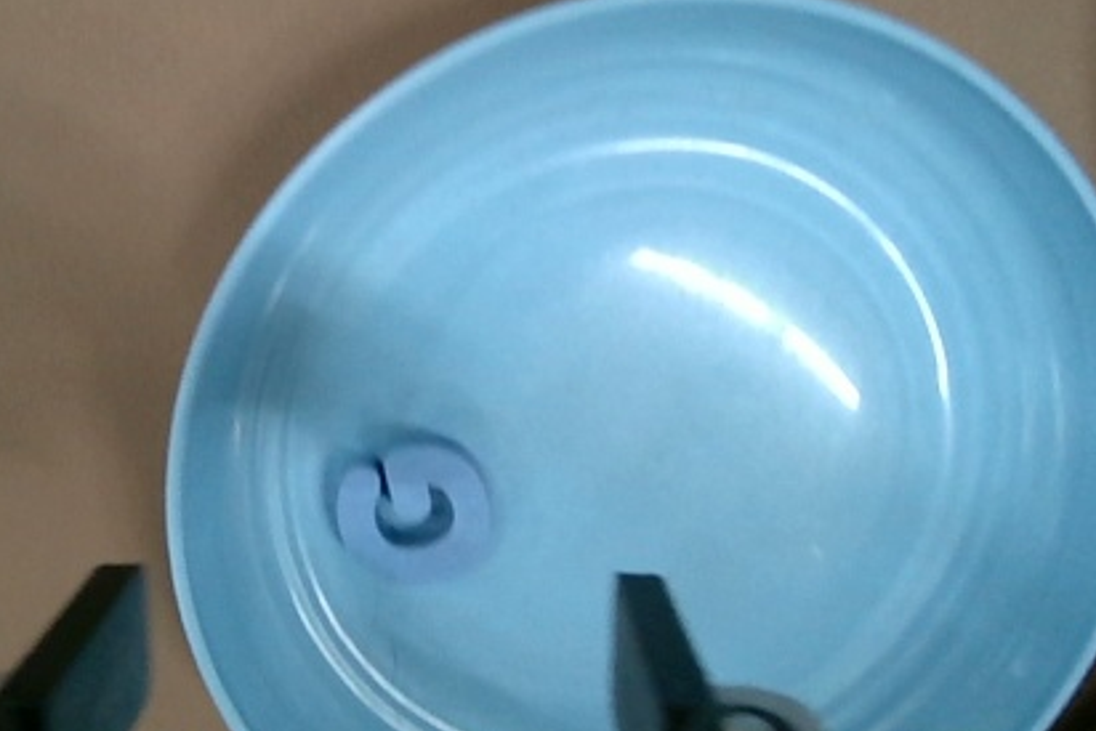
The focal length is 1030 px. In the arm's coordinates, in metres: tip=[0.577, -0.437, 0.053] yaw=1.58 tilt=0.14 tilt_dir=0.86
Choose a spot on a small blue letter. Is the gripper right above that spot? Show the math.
Small blue letter: pixel (413, 509)
Going straight down, the gripper lands at: (370, 511)
Error right in the picture: about 0.010 m
Error up in the picture: about -0.001 m
Picture right, in the arm's axes = (cos(yaw), sin(yaw)) = (cos(1.58), sin(1.58)) = (-0.009, 1.000)
Picture up, in the arm's axes = (-sin(yaw), cos(yaw)) = (-1.000, -0.009)
Move = error right * picture right + error up * picture up = 0.010 * (-0.009, 1.000) + (-0.001) * (-1.000, -0.009) = (0.001, 0.010) m
New position = tip + move = (0.577, -0.437) + (0.001, 0.010) = (0.578, -0.427) m
Length of the move = sqrt(0.001^2 + 0.010^2) = 0.010 m
Lined up (within 0.02 m)? 0.010 < 0.02, so yes
